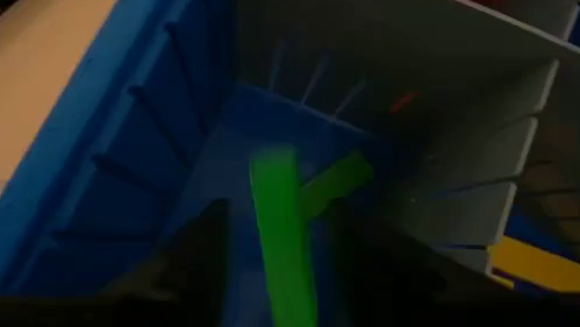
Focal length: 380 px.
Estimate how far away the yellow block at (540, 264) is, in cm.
32.2
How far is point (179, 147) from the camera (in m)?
0.259
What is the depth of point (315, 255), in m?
0.322
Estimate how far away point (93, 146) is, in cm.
15.1
